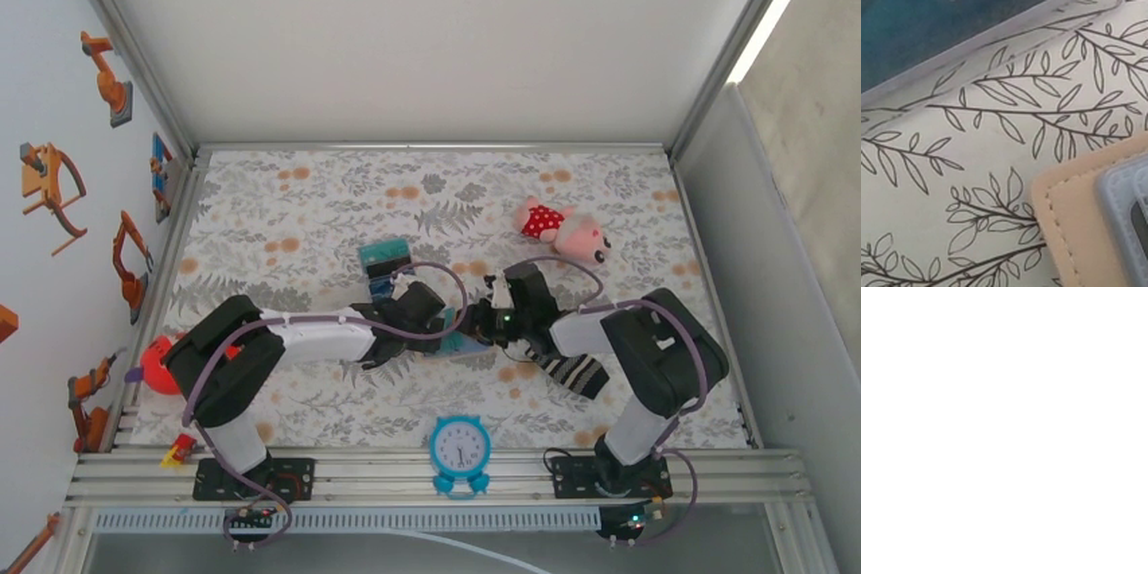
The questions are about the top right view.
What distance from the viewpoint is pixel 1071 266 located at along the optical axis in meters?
0.109

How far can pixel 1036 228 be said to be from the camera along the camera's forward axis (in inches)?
4.39

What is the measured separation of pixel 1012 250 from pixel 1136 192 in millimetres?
27

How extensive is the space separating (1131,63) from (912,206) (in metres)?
0.052

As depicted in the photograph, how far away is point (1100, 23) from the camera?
0.369ft

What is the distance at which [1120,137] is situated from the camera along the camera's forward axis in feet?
0.364

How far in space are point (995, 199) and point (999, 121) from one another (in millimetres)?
15

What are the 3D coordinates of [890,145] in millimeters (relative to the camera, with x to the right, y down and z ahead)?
(-23, 0, 115)

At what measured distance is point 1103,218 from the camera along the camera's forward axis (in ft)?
0.354

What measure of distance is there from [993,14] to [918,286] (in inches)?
2.15

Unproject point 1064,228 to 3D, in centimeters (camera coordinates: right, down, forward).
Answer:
(1.2, 1.6, 11.0)

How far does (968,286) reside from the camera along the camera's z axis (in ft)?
0.367

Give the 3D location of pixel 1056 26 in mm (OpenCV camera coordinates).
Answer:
(11, -24, 113)

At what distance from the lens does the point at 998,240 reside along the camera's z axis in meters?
0.112

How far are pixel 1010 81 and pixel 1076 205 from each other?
28 millimetres

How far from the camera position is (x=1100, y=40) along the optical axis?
0.112 metres

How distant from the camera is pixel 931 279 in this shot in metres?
0.113

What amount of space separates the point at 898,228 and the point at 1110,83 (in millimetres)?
51
